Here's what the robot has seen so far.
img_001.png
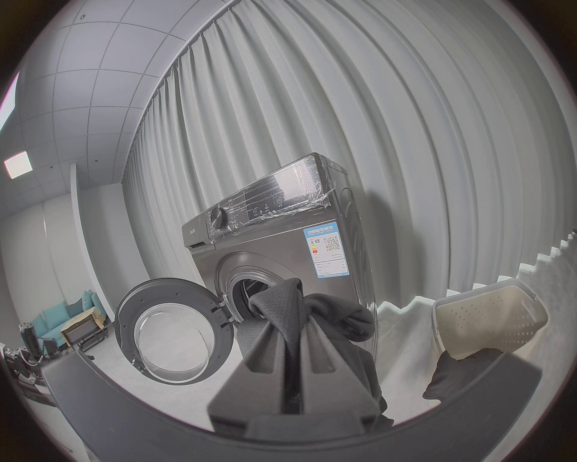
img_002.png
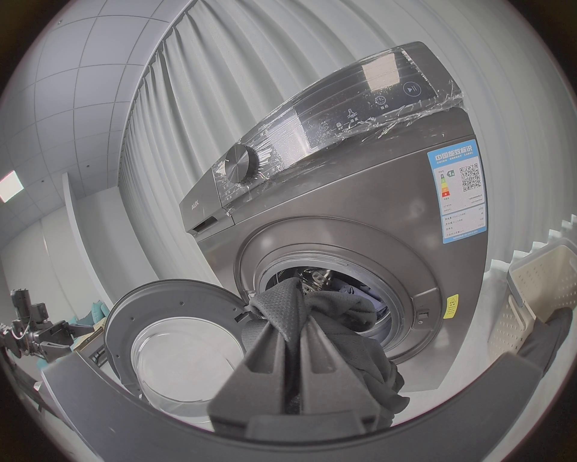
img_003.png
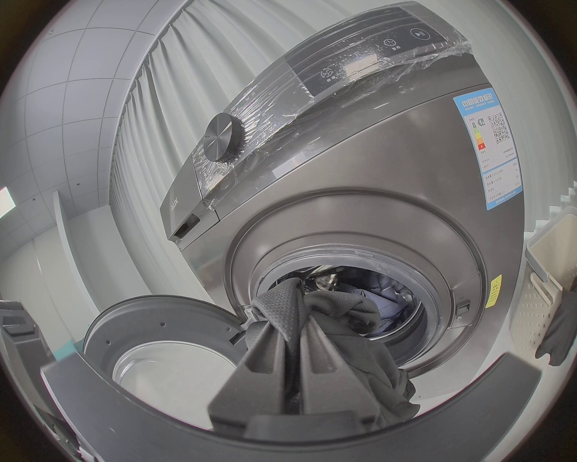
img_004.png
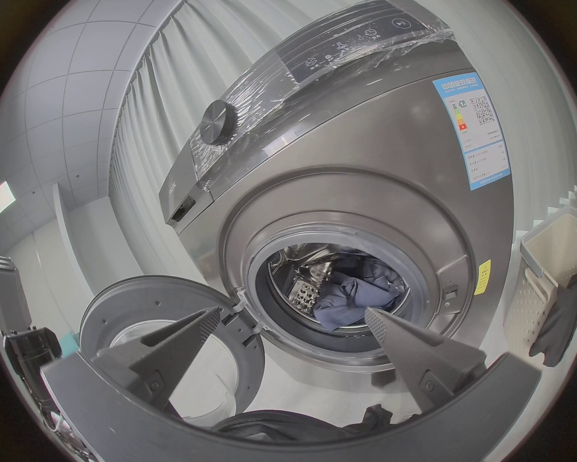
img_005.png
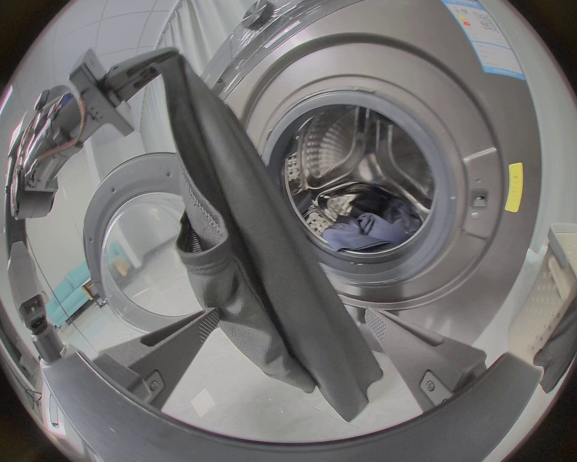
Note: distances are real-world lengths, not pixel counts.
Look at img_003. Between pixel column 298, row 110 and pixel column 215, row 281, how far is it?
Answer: The 3D distance between pixel column 215, row 281 and pixel column 298, row 110 comes to 34 centimeters.
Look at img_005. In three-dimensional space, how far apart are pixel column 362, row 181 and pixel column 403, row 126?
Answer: The 3D distance between pixel column 362, row 181 and pixel column 403, row 126 comes to 35 centimeters.
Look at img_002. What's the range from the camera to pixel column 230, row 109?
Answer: The camera is separated from pixel column 230, row 109 by 72 centimeters.
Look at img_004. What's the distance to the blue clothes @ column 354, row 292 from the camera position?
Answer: The image puts the blue clothes @ column 354, row 292 at a depth of 46 centimeters.
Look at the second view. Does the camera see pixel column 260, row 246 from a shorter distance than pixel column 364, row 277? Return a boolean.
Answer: false
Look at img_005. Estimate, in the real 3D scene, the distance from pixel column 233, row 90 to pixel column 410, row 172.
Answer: distance from pixel column 233, row 90 to pixel column 410, row 172 is roughly 46 centimeters
